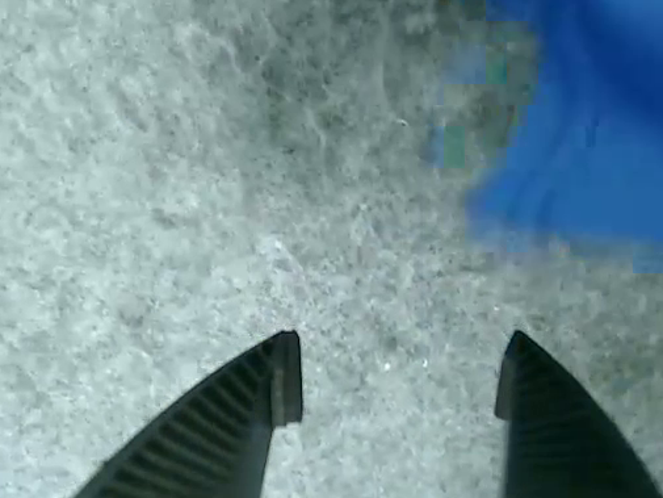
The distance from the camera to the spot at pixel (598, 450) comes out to 0.091 m.
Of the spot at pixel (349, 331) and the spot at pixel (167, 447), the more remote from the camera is the spot at pixel (349, 331).
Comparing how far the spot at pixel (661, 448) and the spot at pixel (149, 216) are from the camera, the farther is the spot at pixel (661, 448).
